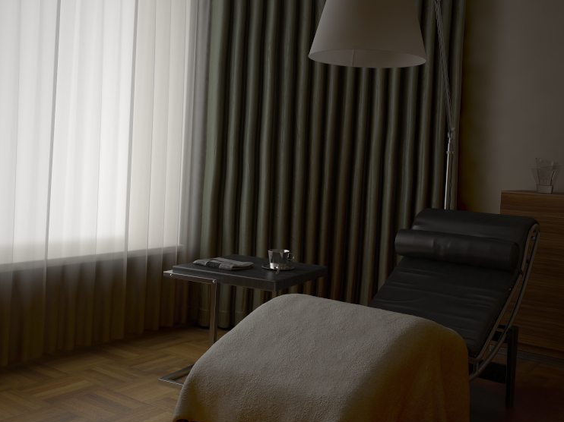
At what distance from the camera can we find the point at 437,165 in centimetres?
401

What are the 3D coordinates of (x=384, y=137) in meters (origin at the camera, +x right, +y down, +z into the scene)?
(0.63, -0.45, 4.05)

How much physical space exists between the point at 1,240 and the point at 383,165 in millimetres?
2171

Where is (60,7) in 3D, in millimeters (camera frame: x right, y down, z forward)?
(-1026, -945, 3098)

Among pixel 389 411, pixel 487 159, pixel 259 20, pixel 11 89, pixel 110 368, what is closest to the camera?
pixel 389 411

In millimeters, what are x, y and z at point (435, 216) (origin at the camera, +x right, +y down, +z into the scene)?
(758, 28, 3289)

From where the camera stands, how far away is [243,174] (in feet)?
12.7

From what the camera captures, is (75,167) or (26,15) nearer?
(26,15)

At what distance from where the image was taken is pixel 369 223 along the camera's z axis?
4.06 m

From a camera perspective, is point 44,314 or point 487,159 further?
point 487,159

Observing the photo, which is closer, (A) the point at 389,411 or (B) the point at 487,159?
(A) the point at 389,411

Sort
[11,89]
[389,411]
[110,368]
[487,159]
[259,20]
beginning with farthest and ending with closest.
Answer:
[487,159], [259,20], [110,368], [11,89], [389,411]

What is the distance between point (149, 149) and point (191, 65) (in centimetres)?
58

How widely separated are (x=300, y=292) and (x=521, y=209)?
1.35 meters

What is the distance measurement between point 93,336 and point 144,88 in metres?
1.30

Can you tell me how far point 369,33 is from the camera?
2.32 meters

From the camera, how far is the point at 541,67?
3910 millimetres

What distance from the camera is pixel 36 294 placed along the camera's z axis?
123 inches

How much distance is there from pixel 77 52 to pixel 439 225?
1.93 metres

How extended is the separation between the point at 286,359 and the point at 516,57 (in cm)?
275

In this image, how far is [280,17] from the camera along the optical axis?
3868 mm

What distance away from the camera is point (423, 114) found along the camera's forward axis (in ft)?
13.1

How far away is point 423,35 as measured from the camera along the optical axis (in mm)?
3985
